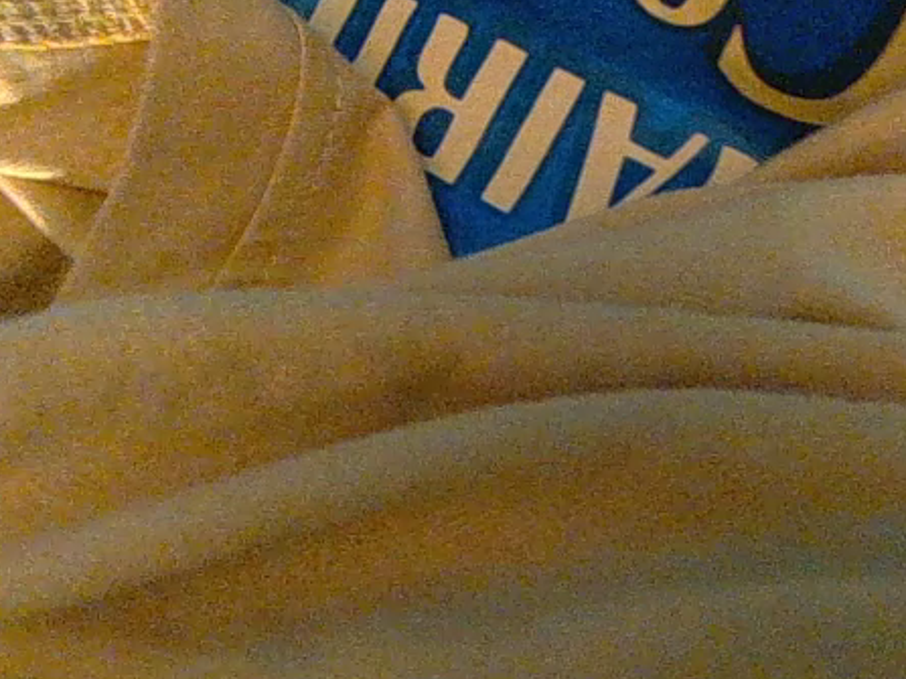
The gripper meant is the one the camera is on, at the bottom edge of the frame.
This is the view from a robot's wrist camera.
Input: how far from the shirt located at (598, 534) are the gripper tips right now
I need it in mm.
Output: 37
